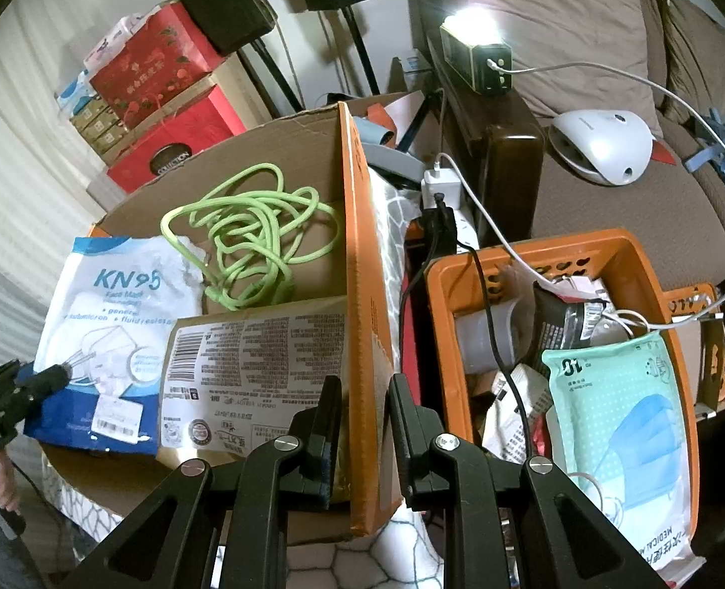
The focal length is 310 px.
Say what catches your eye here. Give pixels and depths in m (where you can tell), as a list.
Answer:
- orange basket (635, 253)
- cardboard box (350, 273): 0.112 m

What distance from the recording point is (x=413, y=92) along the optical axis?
59.3 cm

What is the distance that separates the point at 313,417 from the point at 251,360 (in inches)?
2.89

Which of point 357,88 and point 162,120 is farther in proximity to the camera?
point 357,88

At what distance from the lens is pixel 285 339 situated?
0.151 m

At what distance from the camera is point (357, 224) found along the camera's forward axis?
127 mm

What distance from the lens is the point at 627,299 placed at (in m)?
0.247

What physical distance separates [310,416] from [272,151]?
21.0cm

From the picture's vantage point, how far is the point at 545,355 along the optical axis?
0.205 meters

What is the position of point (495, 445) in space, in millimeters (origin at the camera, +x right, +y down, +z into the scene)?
(106, 119, 207)

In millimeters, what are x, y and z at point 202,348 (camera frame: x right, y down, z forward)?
(-92, 30, 159)

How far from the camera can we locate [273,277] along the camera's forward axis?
200mm

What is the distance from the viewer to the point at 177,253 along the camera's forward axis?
0.822 ft

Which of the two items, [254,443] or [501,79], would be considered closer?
[254,443]

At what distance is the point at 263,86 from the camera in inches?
30.27

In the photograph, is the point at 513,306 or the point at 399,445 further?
the point at 513,306

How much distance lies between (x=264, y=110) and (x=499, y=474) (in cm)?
98.4

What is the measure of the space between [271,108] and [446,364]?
3.107ft
